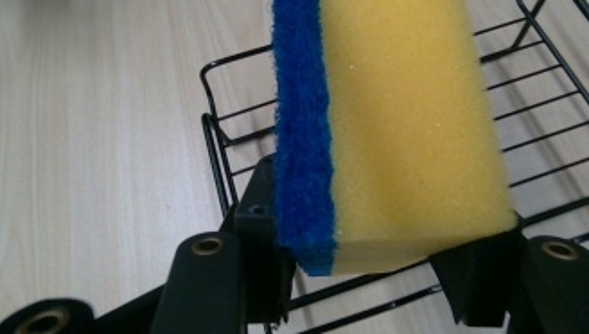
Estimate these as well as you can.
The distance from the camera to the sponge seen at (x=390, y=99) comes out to 2.4 inches.
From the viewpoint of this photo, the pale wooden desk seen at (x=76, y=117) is 11.3 inches away.
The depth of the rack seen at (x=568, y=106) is 9.0 inches.
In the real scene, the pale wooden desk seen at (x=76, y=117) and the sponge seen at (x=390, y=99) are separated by 11.2 inches, point to point.
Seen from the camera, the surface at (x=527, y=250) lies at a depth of 2.7 inches.
